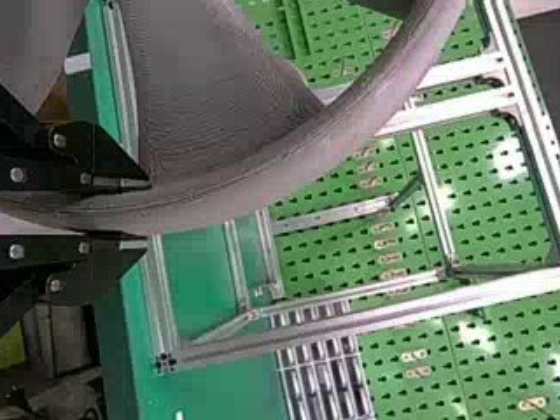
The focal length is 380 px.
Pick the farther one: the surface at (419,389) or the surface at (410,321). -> the surface at (419,389)
